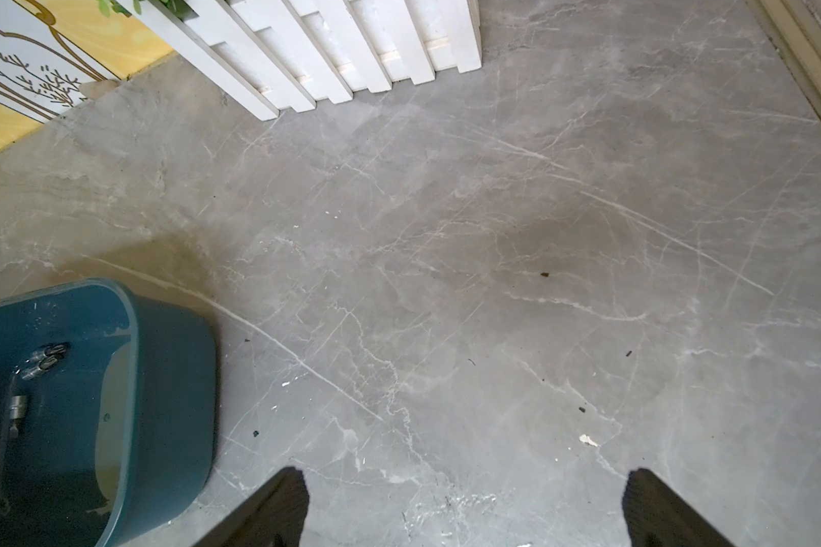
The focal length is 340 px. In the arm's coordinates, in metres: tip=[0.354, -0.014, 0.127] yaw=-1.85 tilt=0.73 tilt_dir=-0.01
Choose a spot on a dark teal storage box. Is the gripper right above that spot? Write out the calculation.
Dark teal storage box: at (77, 474)
Where the gripper would land: (508, 428)
Error right in the image ≈ -0.348 m
Error up in the image ≈ -0.046 m
Image right, in the arm's axes = (cos(yaw), sin(yaw)) = (cos(-1.85), sin(-1.85)) = (-0.276, -0.961)
Image up, in the arm's axes = (-sin(yaw), cos(yaw)) = (0.961, -0.276)
Move = error right × image right + error up × image up = -0.348 × (-0.276, -0.961) + (-0.046) × (0.961, -0.276) = (0.052, 0.347) m
Target = tip + move = (0.354, -0.014) + (0.052, 0.347) = (0.406, 0.333) m
Distance to move = √(0.052² + 0.347²) = 0.351 m
Lined up (within 0.02 m)? 0.351 ≥ 0.02, so no
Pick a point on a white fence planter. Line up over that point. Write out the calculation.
White fence planter: at (297, 44)
Where the gripper would land: (508, 428)
Error right in the image ≈ -0.135 m
Error up in the image ≈ 0.239 m
Image right, in the arm's axes = (cos(yaw), sin(yaw)) = (cos(-1.85), sin(-1.85)) = (-0.276, -0.961)
Image up, in the arm's axes = (-sin(yaw), cos(yaw)) = (0.961, -0.276)
Move = error right × image right + error up × image up = -0.135 × (-0.276, -0.961) + 0.239 × (0.961, -0.276) = (0.267, 0.064) m
Target = tip + move = (0.354, -0.014) + (0.267, 0.064) = (0.621, 0.050) m
Distance to move = √(0.267² + 0.064²) = 0.275 m
Lined up before the move (within 0.02 m)? 0.275 ≥ 0.02, so no
